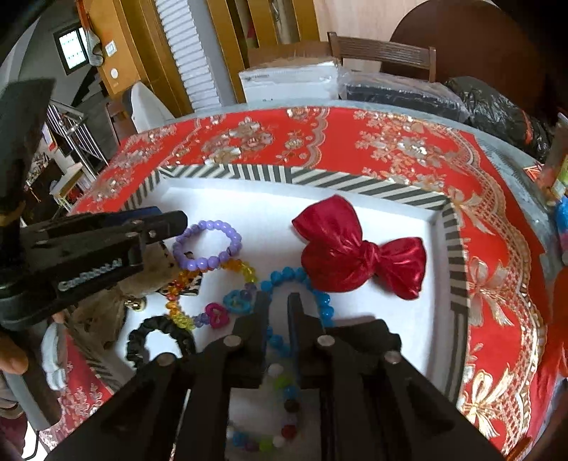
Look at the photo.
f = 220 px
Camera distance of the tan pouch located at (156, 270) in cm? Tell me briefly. Depth: 15.7 cm.
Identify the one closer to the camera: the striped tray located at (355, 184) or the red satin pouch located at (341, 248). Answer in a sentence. The red satin pouch is the nearer one.
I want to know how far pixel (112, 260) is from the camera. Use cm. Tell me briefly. 7.3 cm, roughly.
